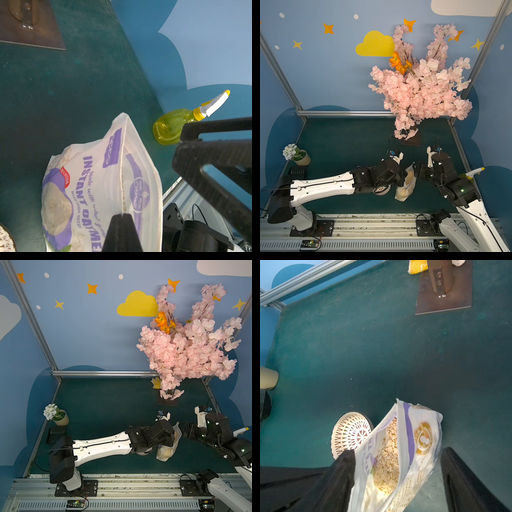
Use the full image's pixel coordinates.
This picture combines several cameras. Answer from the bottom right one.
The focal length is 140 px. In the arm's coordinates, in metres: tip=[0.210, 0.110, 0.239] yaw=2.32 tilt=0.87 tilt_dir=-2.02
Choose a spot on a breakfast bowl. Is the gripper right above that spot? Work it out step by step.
Breakfast bowl: at (352, 432)
Where the gripper would land: (438, 442)
Error right in the picture: about -0.209 m
Error up in the picture: about 0.016 m
Picture right, in the arm's axes = (cos(yaw), sin(yaw)) = (cos(2.32), sin(2.32)) = (-0.681, 0.732)
Picture up, in the arm's axes = (-sin(yaw), cos(yaw)) = (-0.732, -0.681)
Move = error right * picture right + error up * picture up = -0.209 * (-0.681, 0.732) + 0.016 * (-0.732, -0.681) = (0.131, -0.164) m
New position = tip + move = (0.210, 0.110) + (0.131, -0.164) = (0.341, -0.054) m
Length of the move = sqrt(0.131^2 + (-0.164)^2) = 0.210 m
Lined up (within 0.02 m)? 0.210 >= 0.02, so no
